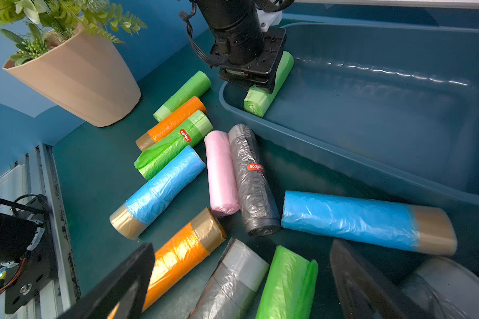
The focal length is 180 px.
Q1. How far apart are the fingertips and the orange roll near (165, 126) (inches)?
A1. 12.6 in

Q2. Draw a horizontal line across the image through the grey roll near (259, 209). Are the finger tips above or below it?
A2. below

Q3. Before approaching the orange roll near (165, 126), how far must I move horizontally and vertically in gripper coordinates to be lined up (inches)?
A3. left by 5.7 in, down by 1.1 in

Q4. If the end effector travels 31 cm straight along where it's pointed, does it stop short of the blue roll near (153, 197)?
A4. no

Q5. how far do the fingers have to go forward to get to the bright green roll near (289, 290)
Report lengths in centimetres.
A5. 3.9 cm

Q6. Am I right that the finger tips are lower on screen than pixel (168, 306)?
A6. no

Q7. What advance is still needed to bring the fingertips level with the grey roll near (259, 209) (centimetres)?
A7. 10.4 cm

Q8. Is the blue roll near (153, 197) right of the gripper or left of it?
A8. left

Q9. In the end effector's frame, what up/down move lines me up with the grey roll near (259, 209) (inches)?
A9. down by 2.5 in

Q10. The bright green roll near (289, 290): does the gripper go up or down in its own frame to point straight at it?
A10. down

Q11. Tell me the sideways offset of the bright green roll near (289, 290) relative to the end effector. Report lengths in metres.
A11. right by 0.048 m

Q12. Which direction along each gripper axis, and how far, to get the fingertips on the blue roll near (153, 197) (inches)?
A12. left by 5.1 in, down by 3.6 in, forward by 6.2 in

